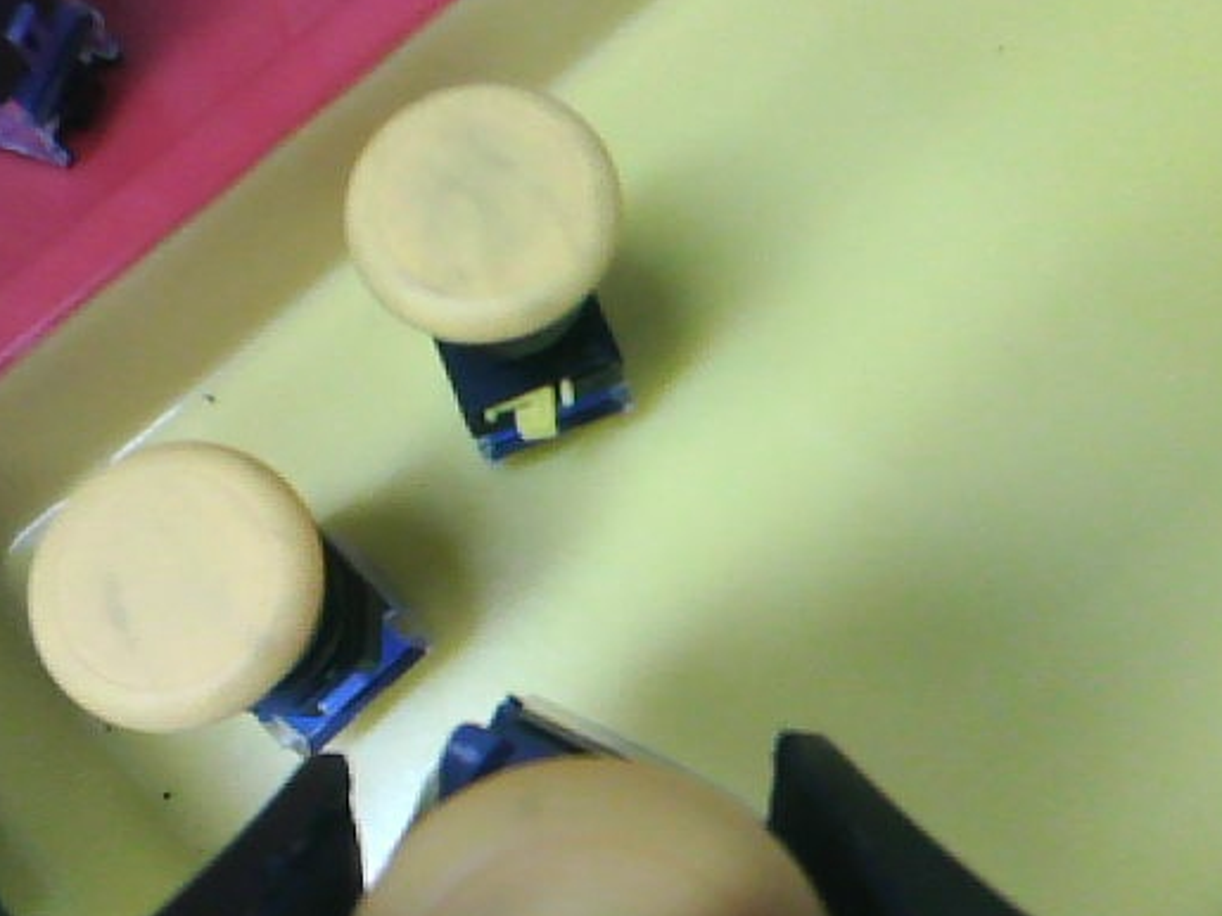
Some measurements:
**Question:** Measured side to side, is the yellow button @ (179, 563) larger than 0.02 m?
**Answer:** Yes.

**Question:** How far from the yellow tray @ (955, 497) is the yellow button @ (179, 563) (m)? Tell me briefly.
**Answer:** Straight line: 0.144 m.

